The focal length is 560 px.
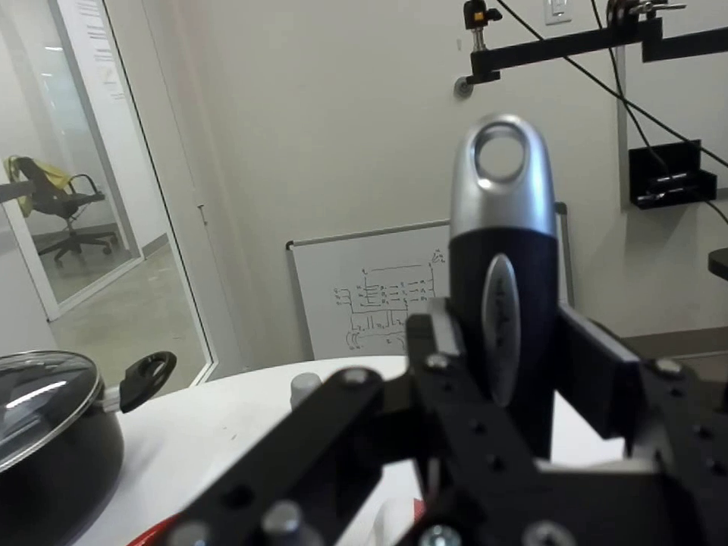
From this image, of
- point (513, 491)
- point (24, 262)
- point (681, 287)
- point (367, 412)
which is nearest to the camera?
point (513, 491)

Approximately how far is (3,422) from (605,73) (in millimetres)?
1775

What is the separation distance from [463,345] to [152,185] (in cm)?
169.3

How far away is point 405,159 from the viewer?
73.46 inches

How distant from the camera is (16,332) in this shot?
37.01 inches

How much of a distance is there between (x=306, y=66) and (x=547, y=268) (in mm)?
1768

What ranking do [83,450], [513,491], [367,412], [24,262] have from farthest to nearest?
[24,262] > [83,450] > [367,412] > [513,491]

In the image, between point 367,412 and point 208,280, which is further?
point 208,280

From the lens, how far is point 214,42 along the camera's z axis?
177.2 centimetres

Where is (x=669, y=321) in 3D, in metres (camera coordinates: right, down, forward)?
(1.155, 0.182, 2.045)

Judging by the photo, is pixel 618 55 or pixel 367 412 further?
pixel 618 55

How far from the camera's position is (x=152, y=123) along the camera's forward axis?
5.280 ft

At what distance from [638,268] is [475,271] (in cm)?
206.1

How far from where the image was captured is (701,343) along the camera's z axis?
206.9 cm

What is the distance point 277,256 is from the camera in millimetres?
2030

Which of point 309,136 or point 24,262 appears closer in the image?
point 24,262

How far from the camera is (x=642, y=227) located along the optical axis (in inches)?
75.03

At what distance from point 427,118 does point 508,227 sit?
1741mm

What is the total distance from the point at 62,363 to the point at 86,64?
49.65 inches

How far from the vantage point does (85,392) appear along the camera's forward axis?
0.519m

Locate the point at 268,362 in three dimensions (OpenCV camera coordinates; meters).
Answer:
(-0.372, 0.348, 2.201)

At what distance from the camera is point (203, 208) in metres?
1.831

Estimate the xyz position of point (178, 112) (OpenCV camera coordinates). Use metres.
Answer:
(-0.586, -0.510, 1.808)
